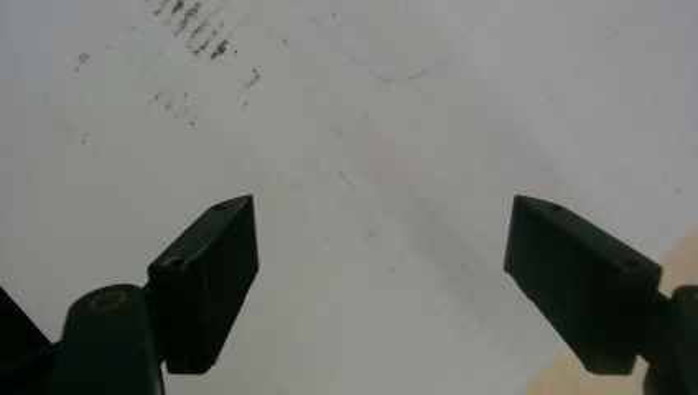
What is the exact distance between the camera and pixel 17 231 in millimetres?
262

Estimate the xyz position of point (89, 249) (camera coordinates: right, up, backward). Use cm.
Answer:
(-18.7, -3.8, -25.7)

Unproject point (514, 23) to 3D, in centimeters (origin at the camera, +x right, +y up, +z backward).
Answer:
(11.1, 11.6, -23.7)

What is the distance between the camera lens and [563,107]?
234 mm

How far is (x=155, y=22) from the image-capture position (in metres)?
0.26

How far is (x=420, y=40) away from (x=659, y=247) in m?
0.20

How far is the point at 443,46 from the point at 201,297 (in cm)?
22.9

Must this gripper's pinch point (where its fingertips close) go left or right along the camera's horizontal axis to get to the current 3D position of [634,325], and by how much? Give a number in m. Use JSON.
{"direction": "right", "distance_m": 0.045}

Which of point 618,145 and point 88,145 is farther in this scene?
point 88,145

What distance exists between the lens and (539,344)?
0.23 m

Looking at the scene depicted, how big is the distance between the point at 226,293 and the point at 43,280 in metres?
0.27

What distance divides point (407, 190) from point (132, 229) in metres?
0.20

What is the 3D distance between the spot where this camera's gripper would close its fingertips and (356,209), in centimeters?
13.1

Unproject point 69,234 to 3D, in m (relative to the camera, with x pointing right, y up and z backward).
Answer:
(-0.203, -0.027, -0.259)

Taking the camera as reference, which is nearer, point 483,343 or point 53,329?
point 483,343

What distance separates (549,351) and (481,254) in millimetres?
76

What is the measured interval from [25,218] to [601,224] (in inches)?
15.88

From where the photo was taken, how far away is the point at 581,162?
23.2cm

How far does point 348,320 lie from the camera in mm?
242

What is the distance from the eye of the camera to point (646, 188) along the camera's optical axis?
0.23 m

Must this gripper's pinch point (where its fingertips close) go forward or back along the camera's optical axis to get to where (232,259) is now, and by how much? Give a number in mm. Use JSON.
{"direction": "back", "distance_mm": 26}

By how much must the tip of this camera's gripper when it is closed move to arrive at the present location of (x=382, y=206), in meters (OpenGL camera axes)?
(0.014, 0.000, -0.129)

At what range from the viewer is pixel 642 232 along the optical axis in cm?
22.8

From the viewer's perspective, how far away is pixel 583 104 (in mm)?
233

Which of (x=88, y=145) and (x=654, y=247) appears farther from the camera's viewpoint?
(x=88, y=145)
